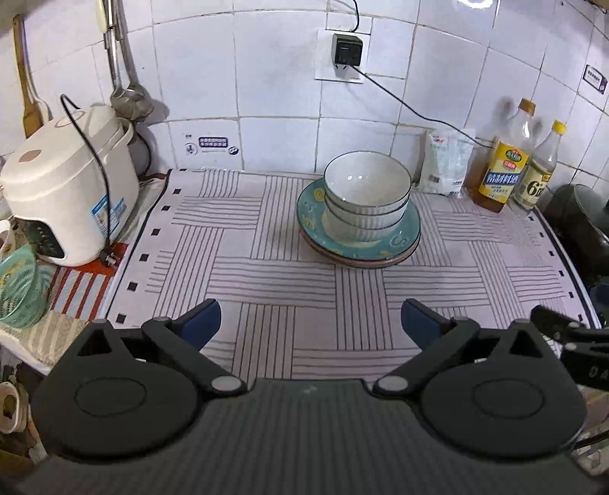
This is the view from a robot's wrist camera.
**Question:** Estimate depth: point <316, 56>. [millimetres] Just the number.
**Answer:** 393

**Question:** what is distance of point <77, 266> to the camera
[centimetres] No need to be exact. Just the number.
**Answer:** 38

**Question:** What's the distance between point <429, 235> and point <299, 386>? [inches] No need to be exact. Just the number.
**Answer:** 18

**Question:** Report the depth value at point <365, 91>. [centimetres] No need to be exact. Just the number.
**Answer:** 44

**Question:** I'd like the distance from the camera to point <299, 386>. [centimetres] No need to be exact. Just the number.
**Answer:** 6

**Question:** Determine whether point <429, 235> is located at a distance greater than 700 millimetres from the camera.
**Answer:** No.

